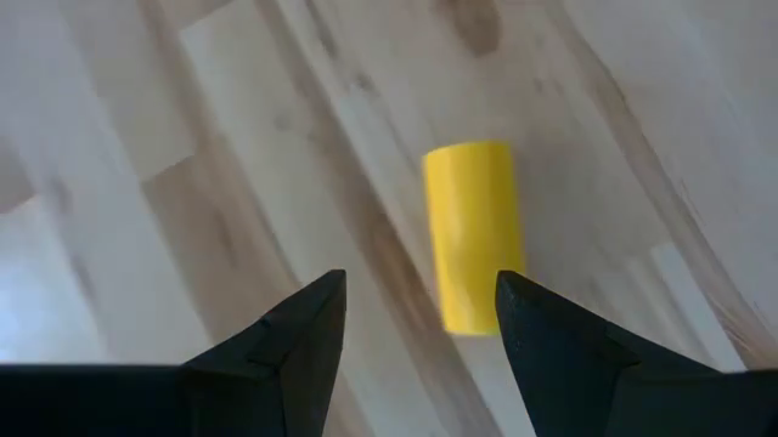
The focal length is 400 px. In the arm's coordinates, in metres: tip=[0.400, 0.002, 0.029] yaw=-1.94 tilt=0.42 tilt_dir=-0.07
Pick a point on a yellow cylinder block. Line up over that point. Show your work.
Yellow cylinder block: at (473, 237)
Spot straight below the gripper: (431, 283)
Offset right in the image ~ 0.014 m
Offset up in the image ~ 0.015 m
Image right, in the arm's axes = (cos(yaw), sin(yaw)) = (cos(-1.94), sin(-1.94)) = (-0.361, -0.933)
Image up, in the arm's axes = (-sin(yaw), cos(yaw)) = (0.933, -0.361)
Move = offset right * image right + offset up * image up = 0.014 * (-0.361, -0.933) + 0.015 * (0.933, -0.361) = (0.009, -0.018) m
Target = tip + move = (0.400, 0.002) + (0.009, -0.018) = (0.409, -0.016) m
Distance to move = sqrt(0.009**2 + (-0.018)**2) = 0.02012 m
Lined up before the move (within 0.02 m)? 0.02012 >= 0.02, so no
